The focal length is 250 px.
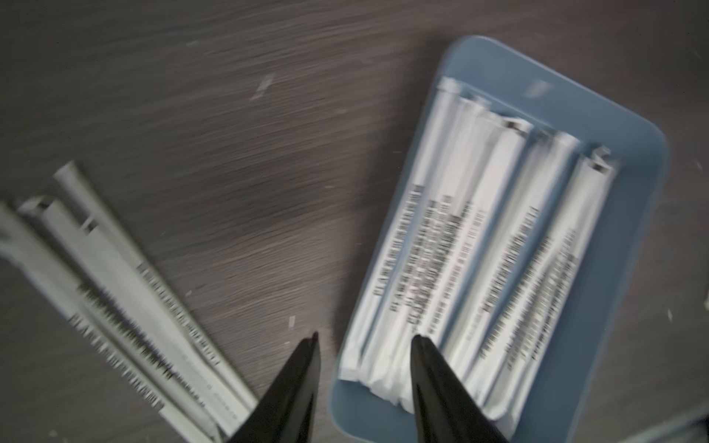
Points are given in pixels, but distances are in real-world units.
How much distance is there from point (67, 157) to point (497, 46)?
302 mm

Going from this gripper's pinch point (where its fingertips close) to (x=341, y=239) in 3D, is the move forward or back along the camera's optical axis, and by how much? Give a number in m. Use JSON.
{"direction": "forward", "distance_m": 0.103}

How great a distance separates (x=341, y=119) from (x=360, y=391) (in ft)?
0.65

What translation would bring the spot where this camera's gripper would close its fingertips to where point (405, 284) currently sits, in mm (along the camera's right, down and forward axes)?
(35, -1, 94)

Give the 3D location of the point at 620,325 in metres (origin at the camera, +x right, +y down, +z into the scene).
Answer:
(0.243, 0.096, 0.230)

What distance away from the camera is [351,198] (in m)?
0.20

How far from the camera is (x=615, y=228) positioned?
19.6 centimetres

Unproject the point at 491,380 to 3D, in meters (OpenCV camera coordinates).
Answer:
(0.108, 0.128, 0.203)

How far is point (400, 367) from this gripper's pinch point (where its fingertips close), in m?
0.12

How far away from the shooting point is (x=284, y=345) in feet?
0.64

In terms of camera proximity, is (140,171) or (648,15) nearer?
(140,171)

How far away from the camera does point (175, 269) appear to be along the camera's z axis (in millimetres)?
185

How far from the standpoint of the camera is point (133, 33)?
0.573 ft

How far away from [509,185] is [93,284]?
1.056 ft

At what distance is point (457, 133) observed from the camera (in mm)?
190

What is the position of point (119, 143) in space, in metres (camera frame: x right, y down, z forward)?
(-0.171, -0.048, 0.177)

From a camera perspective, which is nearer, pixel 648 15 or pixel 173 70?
pixel 173 70

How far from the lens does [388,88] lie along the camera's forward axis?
0.20m

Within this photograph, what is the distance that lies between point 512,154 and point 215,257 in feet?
0.80

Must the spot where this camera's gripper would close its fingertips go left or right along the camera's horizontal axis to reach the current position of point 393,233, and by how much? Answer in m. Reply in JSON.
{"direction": "right", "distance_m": 0.025}

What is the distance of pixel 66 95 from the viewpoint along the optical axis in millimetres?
172

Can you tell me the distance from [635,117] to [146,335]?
38.5 cm

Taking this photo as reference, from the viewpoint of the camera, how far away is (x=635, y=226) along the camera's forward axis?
0.18 metres

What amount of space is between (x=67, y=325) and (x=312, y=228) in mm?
186
